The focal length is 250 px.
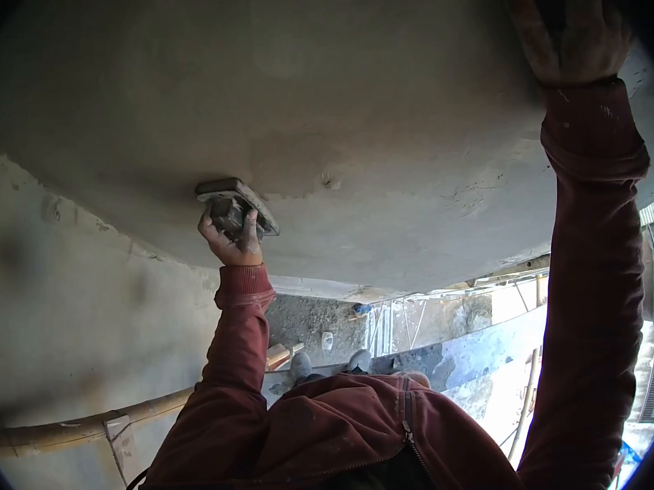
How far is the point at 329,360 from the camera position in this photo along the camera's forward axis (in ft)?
6.826

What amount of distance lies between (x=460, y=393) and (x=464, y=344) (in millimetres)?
5750

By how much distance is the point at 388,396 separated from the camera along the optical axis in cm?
28.3

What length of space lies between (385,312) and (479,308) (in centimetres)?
364.4

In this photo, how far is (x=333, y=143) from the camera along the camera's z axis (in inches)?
9.19

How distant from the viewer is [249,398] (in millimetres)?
286

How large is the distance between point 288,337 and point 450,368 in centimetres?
137.9

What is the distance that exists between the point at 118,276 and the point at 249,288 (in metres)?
0.524

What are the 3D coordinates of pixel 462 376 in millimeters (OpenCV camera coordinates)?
(819, 774, 1193)

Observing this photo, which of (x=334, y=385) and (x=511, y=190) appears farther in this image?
(x=334, y=385)

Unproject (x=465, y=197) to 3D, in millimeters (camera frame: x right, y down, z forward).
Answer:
(186, -64, 297)

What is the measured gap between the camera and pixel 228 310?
1.150ft

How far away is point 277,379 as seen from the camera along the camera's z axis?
1105mm

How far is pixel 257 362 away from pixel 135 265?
581mm

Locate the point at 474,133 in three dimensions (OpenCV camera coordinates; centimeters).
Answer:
(13.5, -10.2, 18.4)

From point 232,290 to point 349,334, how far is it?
1.966 meters

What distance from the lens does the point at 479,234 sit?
39.4 centimetres

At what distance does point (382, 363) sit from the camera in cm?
119.2

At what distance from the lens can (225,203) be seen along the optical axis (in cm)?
32.7
